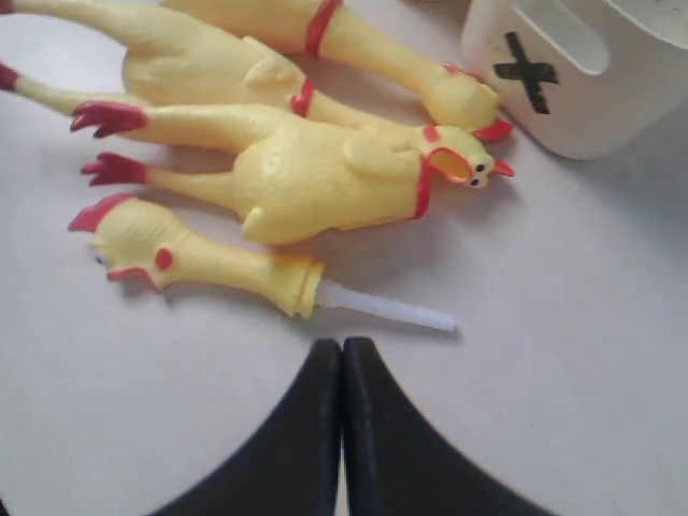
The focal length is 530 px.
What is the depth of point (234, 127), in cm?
32.7
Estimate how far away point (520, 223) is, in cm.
40.3
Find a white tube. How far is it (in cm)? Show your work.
Location: (333, 296)
Edges: (317, 291), (456, 326)
Size in pixels = √((456 - 317)² + (326 - 291)²) = 143 px
Actual size ≈ 10.0 cm
Depth = focal length · actual size / size in pixels = 530 · 10.0 / 143 = 37.1 cm
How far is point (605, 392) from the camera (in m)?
0.361
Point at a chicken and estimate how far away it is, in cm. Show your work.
Location: (306, 177)
Edges: (281, 243), (296, 116)
Size in pixels = √((296 - 281)² + (243 - 116)²) = 128 px
Actual size ≈ 8.0 cm
Depth = focal length · actual size / size in pixels = 530 · 8.0 / 128 = 33.1 cm
